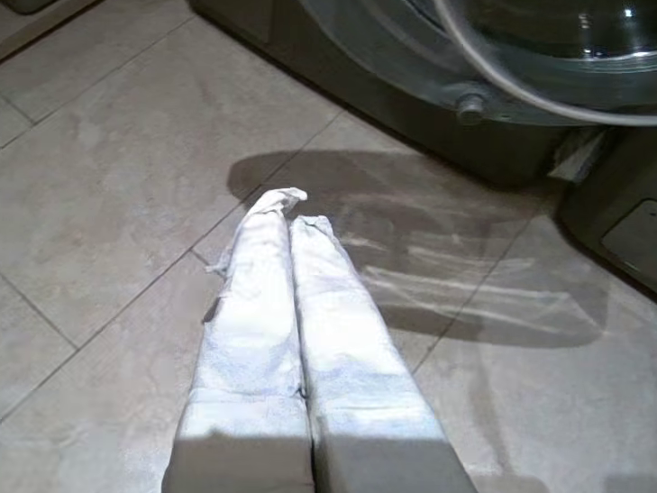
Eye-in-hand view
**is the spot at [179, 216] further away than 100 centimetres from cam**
no

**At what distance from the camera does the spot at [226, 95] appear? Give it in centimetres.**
94.0 centimetres

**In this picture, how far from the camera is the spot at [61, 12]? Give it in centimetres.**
93.7 centimetres

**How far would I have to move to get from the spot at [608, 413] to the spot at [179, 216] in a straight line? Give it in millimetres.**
605 millimetres

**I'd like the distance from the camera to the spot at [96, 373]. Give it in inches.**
26.9 inches

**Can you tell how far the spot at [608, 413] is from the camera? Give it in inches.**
30.7 inches

